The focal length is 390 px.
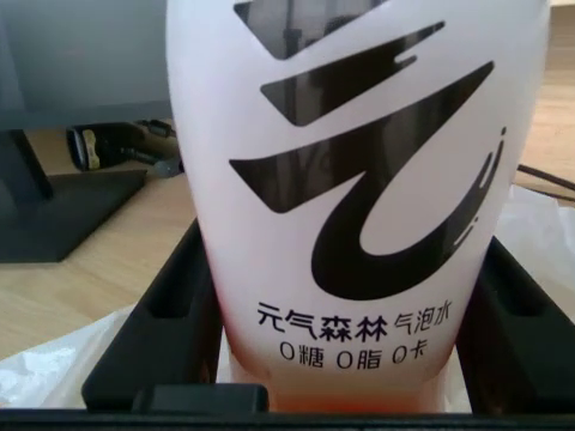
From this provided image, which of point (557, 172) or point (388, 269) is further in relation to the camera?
point (557, 172)

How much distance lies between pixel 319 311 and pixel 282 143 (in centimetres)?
3.2

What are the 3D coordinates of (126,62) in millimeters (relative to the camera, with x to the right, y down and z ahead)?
(-118, -113, 293)

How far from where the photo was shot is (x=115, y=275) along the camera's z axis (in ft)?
0.983

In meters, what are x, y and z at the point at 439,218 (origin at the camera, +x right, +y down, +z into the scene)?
(0.025, 0.001, 0.064)

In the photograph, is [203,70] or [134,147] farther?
[134,147]

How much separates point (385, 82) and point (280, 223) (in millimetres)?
27

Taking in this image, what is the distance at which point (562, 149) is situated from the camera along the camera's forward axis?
302 mm

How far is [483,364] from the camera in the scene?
0.267 ft

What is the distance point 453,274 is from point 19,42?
363mm

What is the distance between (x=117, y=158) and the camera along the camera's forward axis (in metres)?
0.500

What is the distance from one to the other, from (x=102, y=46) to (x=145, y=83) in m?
0.037

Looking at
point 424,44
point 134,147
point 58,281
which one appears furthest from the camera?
point 134,147

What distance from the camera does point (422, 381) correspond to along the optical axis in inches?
3.34

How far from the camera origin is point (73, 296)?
11.19 inches

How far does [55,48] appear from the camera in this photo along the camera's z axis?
0.302 metres

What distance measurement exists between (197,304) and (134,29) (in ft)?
0.832

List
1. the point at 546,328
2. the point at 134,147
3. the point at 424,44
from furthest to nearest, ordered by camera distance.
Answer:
1. the point at 134,147
2. the point at 546,328
3. the point at 424,44

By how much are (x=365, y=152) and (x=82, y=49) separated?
0.312 metres

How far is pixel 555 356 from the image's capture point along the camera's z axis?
2.64 inches

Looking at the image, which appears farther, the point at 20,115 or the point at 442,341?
the point at 20,115

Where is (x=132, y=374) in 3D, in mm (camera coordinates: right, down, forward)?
(-26, 27, 68)

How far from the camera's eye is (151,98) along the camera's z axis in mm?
306
